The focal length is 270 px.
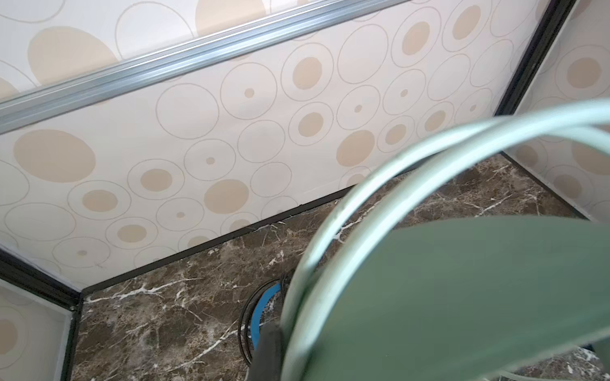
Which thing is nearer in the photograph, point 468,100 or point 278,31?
point 278,31

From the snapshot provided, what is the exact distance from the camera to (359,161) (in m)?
0.72

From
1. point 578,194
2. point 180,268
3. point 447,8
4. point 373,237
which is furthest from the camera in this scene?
point 578,194

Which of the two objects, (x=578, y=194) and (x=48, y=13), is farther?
(x=578, y=194)

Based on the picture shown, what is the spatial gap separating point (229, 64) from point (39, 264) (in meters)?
0.57

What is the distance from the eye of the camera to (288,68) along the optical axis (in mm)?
477

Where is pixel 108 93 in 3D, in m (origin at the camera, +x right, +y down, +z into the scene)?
(-0.275, -0.126, 0.359)

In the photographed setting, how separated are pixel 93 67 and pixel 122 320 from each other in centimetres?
48.9

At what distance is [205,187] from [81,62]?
299 millimetres

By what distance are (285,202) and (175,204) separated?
272mm

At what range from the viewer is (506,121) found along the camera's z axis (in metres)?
0.07

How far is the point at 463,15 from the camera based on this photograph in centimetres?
53.5

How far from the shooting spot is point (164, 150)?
1.613 ft

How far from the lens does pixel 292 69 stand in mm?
480

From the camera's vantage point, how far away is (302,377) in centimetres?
7.1

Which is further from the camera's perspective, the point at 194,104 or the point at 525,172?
the point at 525,172

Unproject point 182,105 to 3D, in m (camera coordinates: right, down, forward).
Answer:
(-0.209, -0.135, 0.448)

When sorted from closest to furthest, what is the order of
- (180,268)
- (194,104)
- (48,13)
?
(48,13)
(194,104)
(180,268)

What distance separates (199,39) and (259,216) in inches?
17.04

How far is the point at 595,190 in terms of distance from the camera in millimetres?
654

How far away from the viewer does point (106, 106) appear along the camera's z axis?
15.77 inches

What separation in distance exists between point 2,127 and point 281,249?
0.51 m

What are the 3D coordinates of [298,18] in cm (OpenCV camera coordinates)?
(-1.0, -23.7, 39.6)
